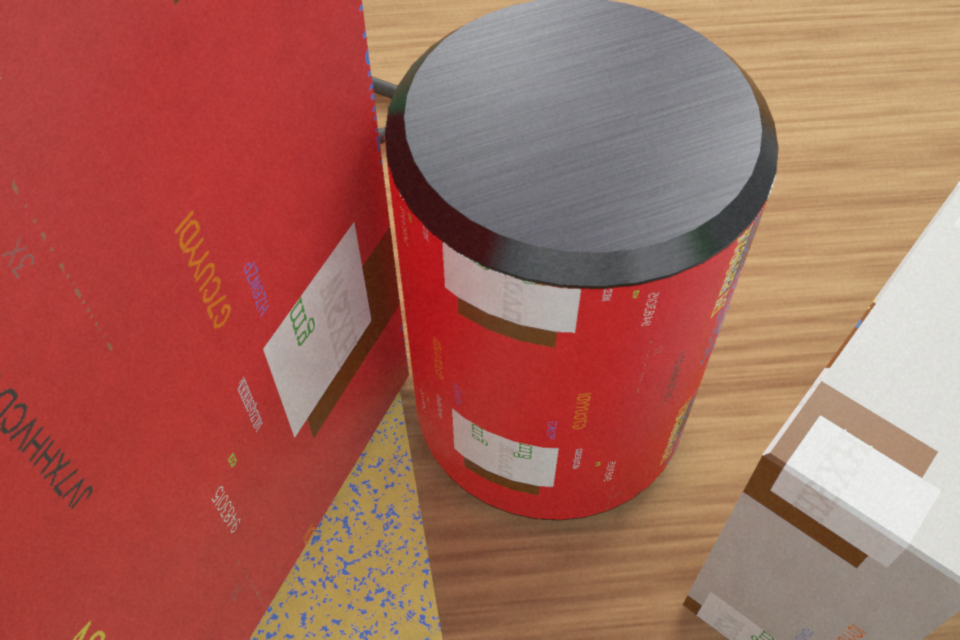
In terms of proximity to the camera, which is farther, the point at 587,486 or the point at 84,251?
the point at 587,486

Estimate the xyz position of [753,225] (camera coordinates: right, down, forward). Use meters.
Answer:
(0.049, -0.017, 0.174)

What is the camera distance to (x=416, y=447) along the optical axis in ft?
0.87

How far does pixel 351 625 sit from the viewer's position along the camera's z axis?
0.777 feet

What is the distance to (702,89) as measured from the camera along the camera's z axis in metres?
0.18

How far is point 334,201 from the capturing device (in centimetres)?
18.9

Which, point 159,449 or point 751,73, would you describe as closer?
point 159,449

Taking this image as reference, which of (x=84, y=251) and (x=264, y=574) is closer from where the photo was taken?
(x=84, y=251)

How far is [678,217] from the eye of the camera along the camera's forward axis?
0.547 feet

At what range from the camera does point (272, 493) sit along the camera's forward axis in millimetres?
214

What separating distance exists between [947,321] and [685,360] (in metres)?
0.05

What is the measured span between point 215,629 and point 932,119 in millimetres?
279

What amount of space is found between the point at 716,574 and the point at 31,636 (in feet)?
0.45

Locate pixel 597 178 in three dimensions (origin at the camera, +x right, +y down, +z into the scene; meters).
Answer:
(0.021, -0.025, 0.172)

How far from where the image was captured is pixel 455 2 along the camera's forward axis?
368mm

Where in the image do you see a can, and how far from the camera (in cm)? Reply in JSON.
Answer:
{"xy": [570, 243], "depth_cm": 16.4}

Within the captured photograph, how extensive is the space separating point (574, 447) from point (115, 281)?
112mm

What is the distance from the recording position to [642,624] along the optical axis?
0.24 m
